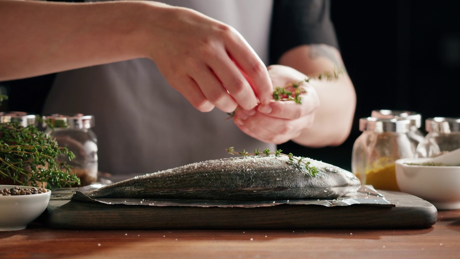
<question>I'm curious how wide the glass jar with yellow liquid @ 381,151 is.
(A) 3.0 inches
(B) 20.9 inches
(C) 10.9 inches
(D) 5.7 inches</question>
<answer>(A)</answer>
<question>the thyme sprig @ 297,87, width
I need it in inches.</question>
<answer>1.1 inches</answer>
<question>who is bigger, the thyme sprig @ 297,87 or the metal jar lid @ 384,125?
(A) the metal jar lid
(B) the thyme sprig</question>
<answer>(B)</answer>
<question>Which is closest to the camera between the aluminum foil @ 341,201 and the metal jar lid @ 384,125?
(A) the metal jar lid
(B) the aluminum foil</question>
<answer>(B)</answer>
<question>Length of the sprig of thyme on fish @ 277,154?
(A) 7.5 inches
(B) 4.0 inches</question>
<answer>(B)</answer>
